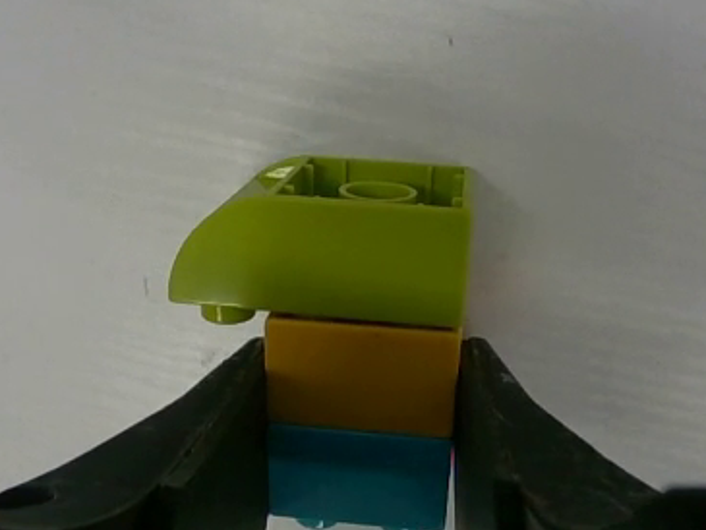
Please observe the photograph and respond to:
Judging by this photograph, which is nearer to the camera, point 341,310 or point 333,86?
point 341,310

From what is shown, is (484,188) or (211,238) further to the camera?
(484,188)

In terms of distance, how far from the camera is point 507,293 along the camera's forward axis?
0.475 ft

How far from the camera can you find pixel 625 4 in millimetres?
127

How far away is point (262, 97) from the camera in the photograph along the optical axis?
14.4 centimetres

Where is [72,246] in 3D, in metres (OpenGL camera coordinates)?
(-0.058, 0.004, -0.160)

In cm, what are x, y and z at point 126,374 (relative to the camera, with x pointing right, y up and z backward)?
(-4.9, -2.4, -16.6)

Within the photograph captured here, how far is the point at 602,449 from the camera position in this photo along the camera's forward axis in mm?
150

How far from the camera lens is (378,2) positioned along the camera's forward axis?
135mm

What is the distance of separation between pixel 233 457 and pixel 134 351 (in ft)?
0.23

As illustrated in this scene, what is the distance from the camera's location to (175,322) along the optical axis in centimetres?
16.0

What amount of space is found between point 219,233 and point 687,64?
0.08 metres

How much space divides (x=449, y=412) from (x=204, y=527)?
0.05 metres

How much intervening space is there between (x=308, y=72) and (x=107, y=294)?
0.06 m

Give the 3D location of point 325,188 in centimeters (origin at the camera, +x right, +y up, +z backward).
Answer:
(-0.5, 1.4, -14.2)

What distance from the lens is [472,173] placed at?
138 millimetres

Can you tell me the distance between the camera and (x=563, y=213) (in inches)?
5.46

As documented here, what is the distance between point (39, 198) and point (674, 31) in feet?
0.41

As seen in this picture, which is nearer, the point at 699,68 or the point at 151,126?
the point at 699,68

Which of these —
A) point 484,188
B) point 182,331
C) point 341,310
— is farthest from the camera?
point 182,331

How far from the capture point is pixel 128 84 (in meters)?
0.15

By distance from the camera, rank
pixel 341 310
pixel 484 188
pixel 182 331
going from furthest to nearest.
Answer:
pixel 182 331, pixel 484 188, pixel 341 310

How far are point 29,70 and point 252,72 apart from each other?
0.05m
